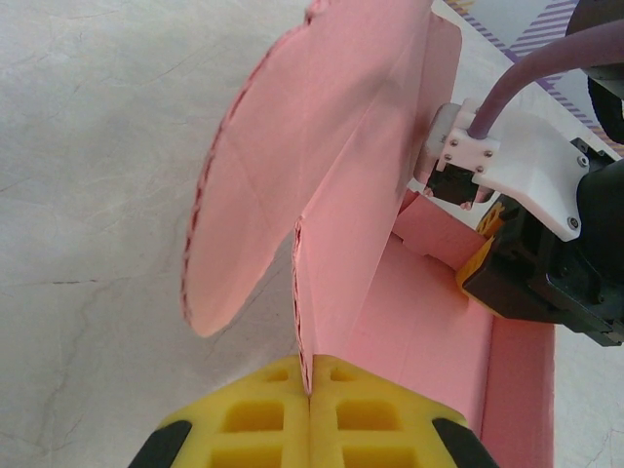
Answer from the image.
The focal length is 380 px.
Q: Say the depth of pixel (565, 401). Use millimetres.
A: ~253mm
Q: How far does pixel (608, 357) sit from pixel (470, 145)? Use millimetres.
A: ~252mm
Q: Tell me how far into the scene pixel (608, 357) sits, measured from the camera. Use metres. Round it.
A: ~0.29m
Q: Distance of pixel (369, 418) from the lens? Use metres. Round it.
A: ~0.07m
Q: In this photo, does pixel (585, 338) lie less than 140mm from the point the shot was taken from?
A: No
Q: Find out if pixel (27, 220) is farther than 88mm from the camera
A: Yes
